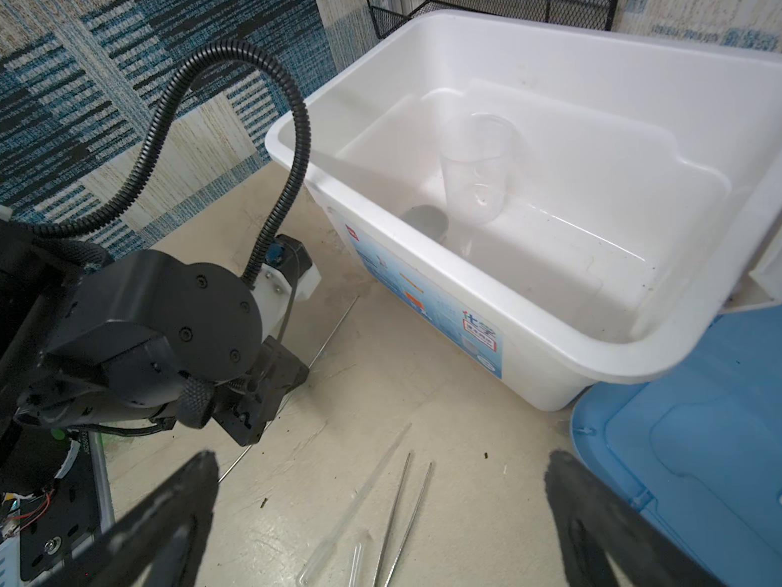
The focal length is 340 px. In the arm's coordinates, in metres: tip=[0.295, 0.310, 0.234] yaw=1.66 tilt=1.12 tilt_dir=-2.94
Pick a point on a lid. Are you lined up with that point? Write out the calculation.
Lid: pixel (729, 446)
Where the gripper would land if lowered straight down: (443, 525)
Error right in the picture ≈ 0.211 m
Error up in the picture ≈ 0.040 m
Picture right, in the arm's axes = (cos(yaw), sin(yaw)) = (cos(1.66), sin(1.66)) = (-0.089, 0.996)
Picture up, in the arm's axes = (-sin(yaw), cos(yaw)) = (-0.996, -0.089)
Move = error right × picture right + error up × picture up = 0.211 × (-0.089, 0.996) + 0.040 × (-0.996, -0.089) = (-0.059, 0.207) m
Goal = tip + move = (0.295, 0.310) + (-0.059, 0.207) = (0.236, 0.517) m
Length of the move = √((-0.059)² + 0.207²) = 0.215 m
Lined up (within 0.02 m)? 0.215 ≥ 0.02, so no
